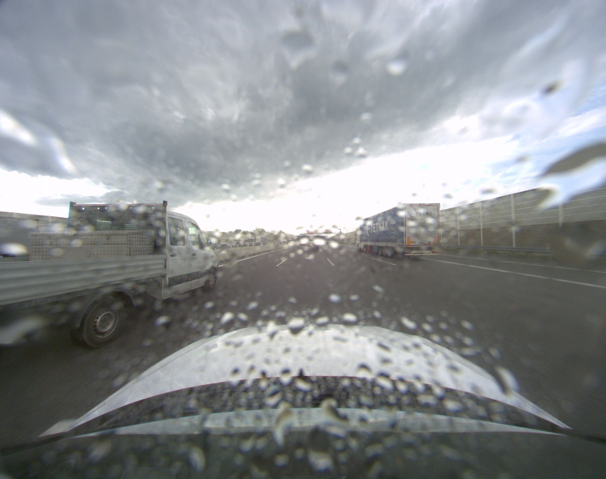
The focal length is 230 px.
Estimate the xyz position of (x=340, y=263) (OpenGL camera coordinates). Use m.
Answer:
(2.21, -1.62, -14.98)

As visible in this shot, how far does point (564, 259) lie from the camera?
15525 millimetres

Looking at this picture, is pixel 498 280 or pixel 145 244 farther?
pixel 498 280

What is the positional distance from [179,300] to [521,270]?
13.9 metres

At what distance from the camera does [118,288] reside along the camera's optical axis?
3667mm

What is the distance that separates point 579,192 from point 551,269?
1093cm

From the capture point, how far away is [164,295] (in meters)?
4.78

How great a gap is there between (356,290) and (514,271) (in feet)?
28.3

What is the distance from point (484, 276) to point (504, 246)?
15.9 m

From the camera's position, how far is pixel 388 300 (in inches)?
221

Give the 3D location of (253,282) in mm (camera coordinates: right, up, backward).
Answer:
(-2004, -1603, -8383)

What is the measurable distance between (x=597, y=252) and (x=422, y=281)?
14.7m

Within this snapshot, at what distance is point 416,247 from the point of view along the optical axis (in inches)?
527

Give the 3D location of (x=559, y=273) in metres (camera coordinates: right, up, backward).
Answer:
(10.53, -1.45, -9.46)

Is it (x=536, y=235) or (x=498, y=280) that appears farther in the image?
(x=536, y=235)

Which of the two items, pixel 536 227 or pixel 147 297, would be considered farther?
pixel 536 227

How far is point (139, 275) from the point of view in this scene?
409 cm

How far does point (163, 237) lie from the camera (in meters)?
4.82

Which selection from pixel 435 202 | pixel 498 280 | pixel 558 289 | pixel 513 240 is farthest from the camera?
pixel 513 240

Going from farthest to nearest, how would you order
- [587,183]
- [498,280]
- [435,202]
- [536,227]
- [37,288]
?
[536,227]
[587,183]
[435,202]
[498,280]
[37,288]

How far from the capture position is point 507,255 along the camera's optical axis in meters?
20.0

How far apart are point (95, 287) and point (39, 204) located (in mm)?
1237

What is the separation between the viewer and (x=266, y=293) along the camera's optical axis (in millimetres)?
6697
